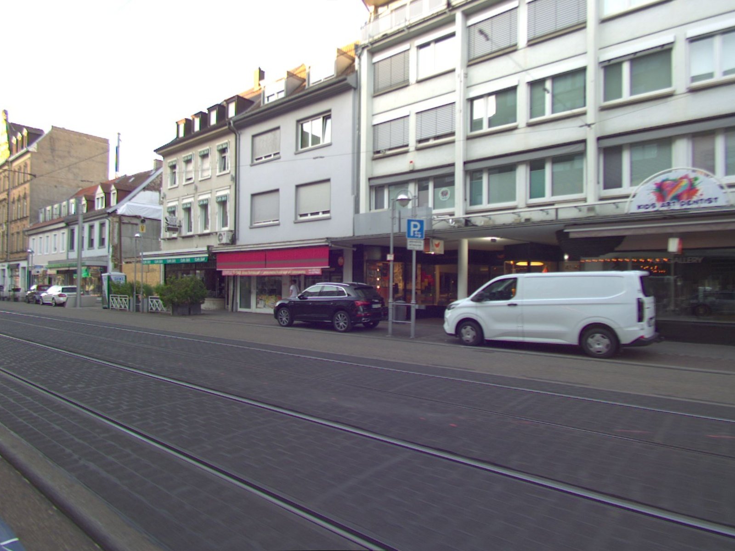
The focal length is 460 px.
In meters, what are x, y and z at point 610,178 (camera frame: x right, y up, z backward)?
(7.61, 2.97, -15.00)

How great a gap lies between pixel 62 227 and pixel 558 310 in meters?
45.8

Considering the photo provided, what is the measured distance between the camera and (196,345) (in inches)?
427

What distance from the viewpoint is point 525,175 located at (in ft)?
53.9

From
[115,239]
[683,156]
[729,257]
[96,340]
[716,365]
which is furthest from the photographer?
[115,239]

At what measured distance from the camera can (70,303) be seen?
1202 inches

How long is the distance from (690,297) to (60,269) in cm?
4383

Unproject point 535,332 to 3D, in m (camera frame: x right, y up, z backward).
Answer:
(4.08, -1.36, -11.54)

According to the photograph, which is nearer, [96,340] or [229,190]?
[96,340]

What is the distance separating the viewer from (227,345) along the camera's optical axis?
10647 millimetres

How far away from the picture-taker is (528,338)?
38.3 feet

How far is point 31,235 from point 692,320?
192 ft

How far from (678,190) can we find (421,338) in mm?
7746

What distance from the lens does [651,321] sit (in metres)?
10.4

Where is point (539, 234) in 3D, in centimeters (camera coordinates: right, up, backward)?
(589, 135, -1621)

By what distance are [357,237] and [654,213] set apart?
9777mm

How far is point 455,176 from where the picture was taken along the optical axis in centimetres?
1950

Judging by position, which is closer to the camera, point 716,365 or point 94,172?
point 716,365

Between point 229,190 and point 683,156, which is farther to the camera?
point 229,190

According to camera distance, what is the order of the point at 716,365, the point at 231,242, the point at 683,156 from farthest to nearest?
the point at 231,242
the point at 683,156
the point at 716,365

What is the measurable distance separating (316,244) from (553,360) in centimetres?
1162

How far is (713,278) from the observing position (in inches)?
884

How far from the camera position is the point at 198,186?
28.2 metres
